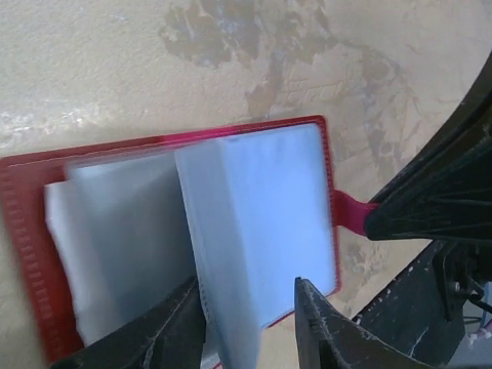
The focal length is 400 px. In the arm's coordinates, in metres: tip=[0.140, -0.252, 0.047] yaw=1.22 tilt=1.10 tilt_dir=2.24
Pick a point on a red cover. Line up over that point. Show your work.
Red cover: at (22, 175)
Spot straight below the gripper: (225, 283)
Error right in the picture ≈ -0.066 m
Error up in the picture ≈ 0.038 m
Picture right, in the arm's axes = (cos(yaw), sin(yaw)) = (cos(1.22), sin(1.22)) = (0.344, 0.939)
Picture up, in the arm's axes = (-sin(yaw), cos(yaw)) = (-0.939, 0.344)
Move = error right · picture right + error up · picture up = -0.066 · (0.344, 0.939) + 0.038 · (-0.939, 0.344) = (-0.058, -0.049) m
Goal = tip + move = (0.140, -0.252) + (-0.058, -0.049) = (0.082, -0.301) m
Length of the move = √((-0.058)² + (-0.049)²) = 0.076 m
Lined up before the move (within 0.02 m)? 0.076 ≥ 0.02, so no
